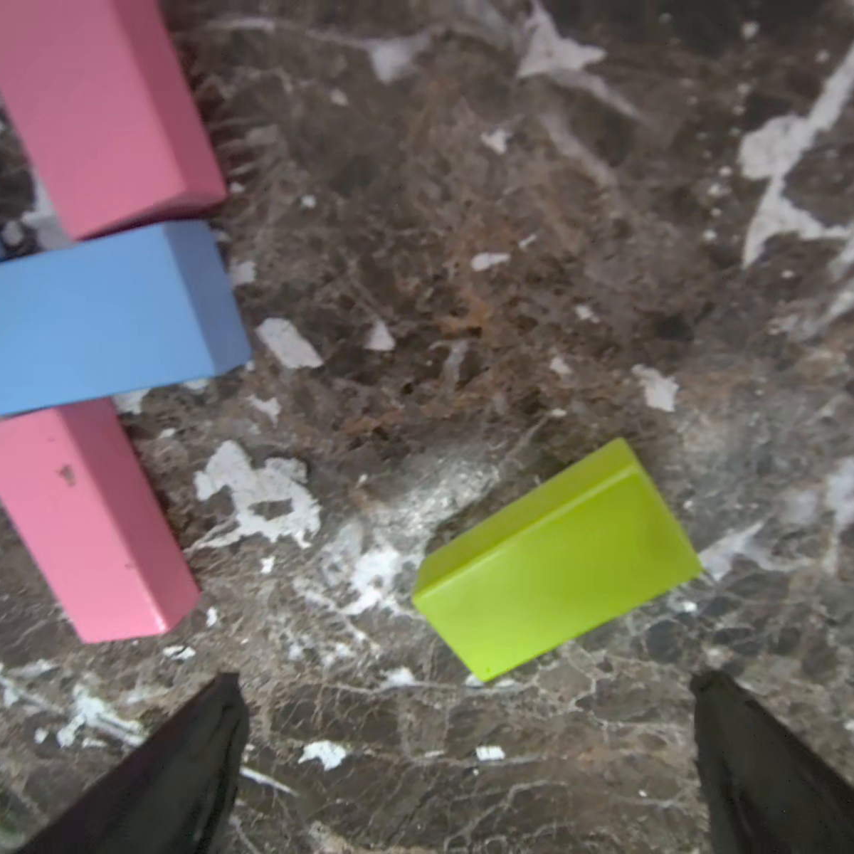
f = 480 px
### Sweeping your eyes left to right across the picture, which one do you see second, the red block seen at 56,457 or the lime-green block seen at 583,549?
the lime-green block

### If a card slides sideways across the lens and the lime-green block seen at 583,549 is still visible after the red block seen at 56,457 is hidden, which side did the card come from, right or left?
left

